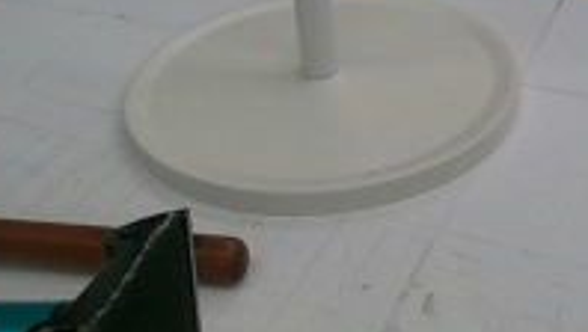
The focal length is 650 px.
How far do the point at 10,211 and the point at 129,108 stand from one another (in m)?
0.077

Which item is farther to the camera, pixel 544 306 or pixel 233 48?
pixel 233 48

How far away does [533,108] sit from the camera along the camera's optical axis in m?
0.322

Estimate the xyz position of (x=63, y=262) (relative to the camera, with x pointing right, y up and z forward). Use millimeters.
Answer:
(-89, -38, 257)

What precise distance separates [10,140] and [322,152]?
17.2 cm

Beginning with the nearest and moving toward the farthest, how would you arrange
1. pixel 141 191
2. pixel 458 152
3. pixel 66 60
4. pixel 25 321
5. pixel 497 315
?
1. pixel 25 321
2. pixel 497 315
3. pixel 458 152
4. pixel 141 191
5. pixel 66 60

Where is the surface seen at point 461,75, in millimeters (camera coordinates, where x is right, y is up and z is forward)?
(87, 47, 333)

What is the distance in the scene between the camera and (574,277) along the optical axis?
23.1 cm

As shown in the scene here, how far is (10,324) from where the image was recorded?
7.6cm

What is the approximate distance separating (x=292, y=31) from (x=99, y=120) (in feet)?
0.403

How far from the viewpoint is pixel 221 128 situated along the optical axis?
319 mm

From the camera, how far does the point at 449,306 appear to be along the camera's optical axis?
227 mm

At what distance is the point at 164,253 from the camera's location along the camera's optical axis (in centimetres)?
9.0

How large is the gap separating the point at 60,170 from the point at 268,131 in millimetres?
103

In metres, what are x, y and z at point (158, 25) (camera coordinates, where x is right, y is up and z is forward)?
(-0.089, 0.093, 0.451)

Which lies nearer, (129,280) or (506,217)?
(129,280)

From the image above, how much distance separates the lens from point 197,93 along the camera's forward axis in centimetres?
34.9

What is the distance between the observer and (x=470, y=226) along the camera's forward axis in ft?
0.848

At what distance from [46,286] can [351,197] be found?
12.8cm

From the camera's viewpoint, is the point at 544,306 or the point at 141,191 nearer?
the point at 544,306

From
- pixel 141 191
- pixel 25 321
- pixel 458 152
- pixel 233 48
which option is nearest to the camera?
pixel 25 321

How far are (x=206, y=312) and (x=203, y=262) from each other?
1.9cm

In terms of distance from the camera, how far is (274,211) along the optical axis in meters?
0.278
